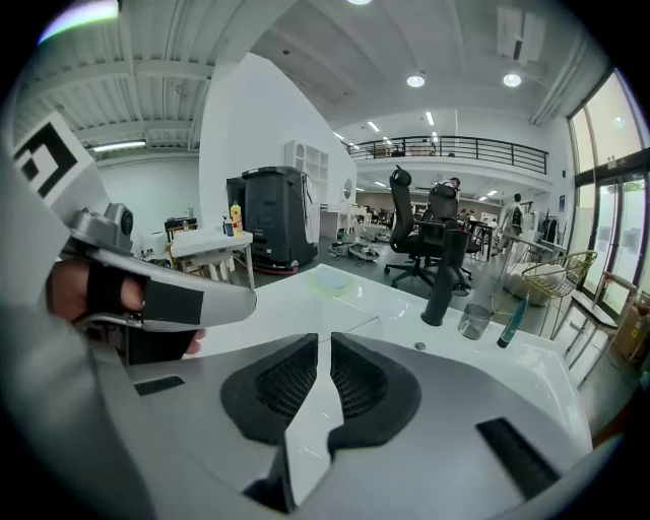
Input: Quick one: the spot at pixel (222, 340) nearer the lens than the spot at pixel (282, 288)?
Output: Yes
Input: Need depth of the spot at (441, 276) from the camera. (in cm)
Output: 23.5 cm
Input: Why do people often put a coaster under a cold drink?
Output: To protect the table from moisture
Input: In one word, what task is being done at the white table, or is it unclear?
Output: Unclear
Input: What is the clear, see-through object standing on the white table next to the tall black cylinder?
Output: A drinking glass
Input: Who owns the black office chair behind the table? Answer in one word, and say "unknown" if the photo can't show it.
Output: Unknown
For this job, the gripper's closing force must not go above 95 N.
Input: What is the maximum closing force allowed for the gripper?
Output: The gripper's closing force must not exceed 95 N.
